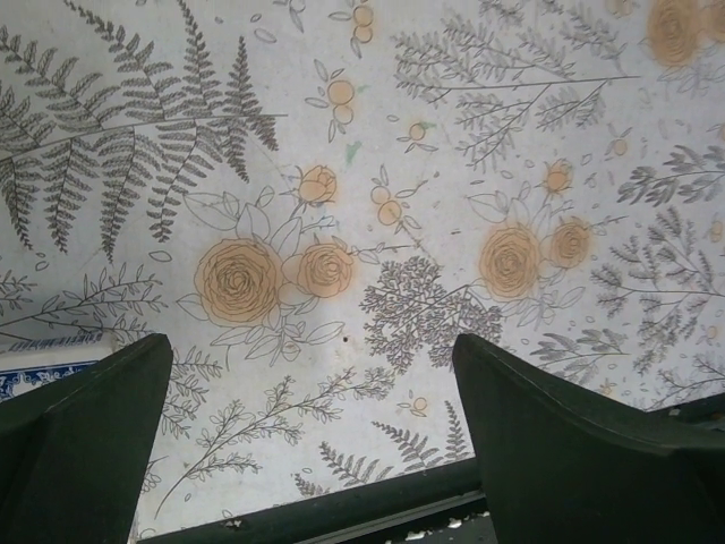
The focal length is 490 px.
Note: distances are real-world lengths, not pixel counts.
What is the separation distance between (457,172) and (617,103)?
0.113 m

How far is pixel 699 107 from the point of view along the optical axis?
0.314 m

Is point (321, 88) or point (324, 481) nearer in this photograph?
point (321, 88)

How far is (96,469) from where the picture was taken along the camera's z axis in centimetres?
9.3

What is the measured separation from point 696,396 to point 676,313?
63mm

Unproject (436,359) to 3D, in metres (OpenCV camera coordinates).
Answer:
(0.039, 0.046, 0.261)

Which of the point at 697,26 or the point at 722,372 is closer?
the point at 697,26

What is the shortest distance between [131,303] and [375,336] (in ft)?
0.379

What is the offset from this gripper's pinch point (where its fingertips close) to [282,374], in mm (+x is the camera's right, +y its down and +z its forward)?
(-23, 28, 80)

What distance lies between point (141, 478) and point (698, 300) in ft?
1.146

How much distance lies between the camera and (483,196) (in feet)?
0.856

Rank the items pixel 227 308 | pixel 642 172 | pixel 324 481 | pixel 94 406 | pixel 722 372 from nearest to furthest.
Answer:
pixel 94 406
pixel 227 308
pixel 324 481
pixel 642 172
pixel 722 372

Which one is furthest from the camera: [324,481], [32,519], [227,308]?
[324,481]

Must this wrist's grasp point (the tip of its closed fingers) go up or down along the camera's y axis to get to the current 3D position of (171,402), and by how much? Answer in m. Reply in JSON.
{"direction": "down", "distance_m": 0.038}

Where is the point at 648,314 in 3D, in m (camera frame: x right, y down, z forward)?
(0.178, 0.027, 0.317)

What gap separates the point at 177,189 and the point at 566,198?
209 millimetres

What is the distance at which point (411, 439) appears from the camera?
261 millimetres

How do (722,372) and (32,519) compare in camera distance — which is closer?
(32,519)

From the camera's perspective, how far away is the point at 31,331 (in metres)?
0.185

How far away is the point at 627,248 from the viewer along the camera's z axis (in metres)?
0.304

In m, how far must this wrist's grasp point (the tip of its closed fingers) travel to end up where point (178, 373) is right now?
0.094

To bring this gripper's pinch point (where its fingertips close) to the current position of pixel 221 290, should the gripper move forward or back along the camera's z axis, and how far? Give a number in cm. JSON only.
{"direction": "forward", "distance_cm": 6.5}

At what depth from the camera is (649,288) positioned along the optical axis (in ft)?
1.034

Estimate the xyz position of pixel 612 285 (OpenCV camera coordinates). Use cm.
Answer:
(14.9, 0.8, 30.3)

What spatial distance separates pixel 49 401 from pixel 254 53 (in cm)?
17.2

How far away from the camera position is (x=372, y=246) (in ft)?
0.786

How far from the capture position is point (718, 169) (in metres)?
0.326
